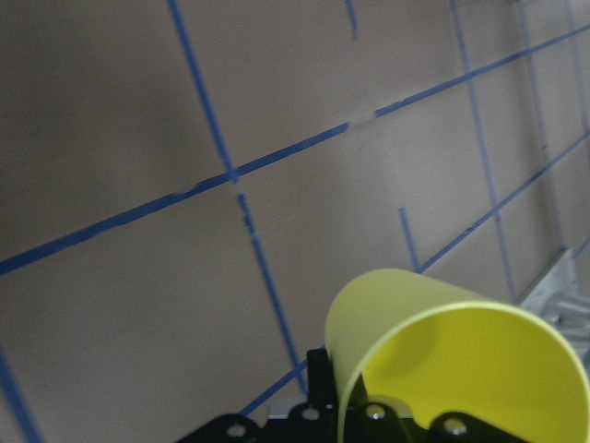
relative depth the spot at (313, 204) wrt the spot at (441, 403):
38.7 cm
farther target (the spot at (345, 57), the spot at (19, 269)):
the spot at (345, 57)
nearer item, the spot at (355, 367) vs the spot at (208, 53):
the spot at (355, 367)
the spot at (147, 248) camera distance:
42.1 cm
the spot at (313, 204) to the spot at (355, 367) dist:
45.5 cm
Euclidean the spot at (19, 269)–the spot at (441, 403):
33.1 cm
